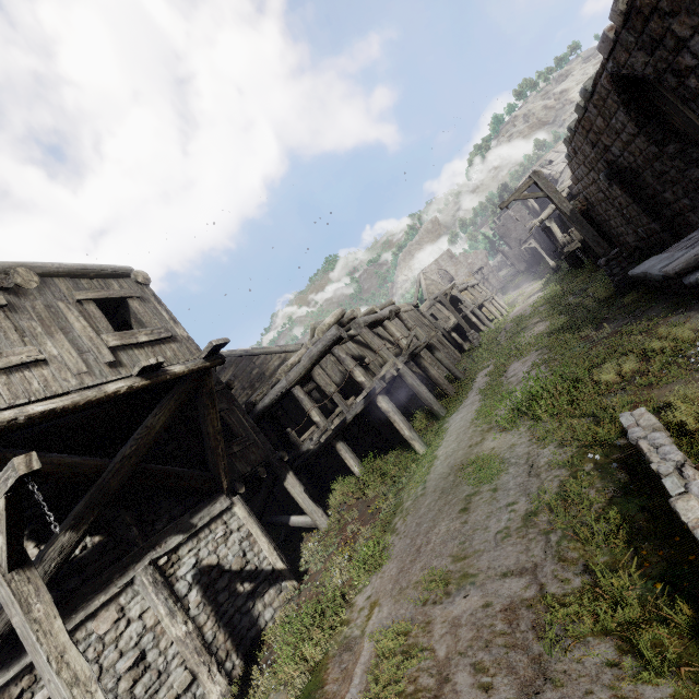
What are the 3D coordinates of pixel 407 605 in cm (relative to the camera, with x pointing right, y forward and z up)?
(80, 477, -350)

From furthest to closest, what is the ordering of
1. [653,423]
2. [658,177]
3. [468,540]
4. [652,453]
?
[658,177]
[468,540]
[653,423]
[652,453]

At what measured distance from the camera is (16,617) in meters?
3.81

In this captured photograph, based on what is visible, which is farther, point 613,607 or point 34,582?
point 34,582

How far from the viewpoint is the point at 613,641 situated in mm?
2773

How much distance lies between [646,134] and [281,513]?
54.6ft

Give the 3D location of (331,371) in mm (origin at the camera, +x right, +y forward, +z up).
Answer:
(-738, 14312, -917)

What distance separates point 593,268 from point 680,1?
15.4 metres

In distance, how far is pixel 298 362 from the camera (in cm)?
1384

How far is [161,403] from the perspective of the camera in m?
7.25

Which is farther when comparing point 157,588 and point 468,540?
point 157,588

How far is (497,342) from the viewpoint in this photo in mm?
18391

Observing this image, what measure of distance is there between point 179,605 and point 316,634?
2.85m

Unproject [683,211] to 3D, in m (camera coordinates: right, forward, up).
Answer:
(9.67, 10.12, 4.00)

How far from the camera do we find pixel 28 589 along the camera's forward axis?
12.9ft

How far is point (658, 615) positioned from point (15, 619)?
622 centimetres

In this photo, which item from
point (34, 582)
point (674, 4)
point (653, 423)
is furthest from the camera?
point (674, 4)

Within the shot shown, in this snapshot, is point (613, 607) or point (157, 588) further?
point (157, 588)

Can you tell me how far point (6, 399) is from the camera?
5086 millimetres

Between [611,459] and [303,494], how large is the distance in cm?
839

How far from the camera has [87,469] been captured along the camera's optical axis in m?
6.02

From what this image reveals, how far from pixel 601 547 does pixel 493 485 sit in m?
2.37

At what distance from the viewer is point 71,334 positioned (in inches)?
251
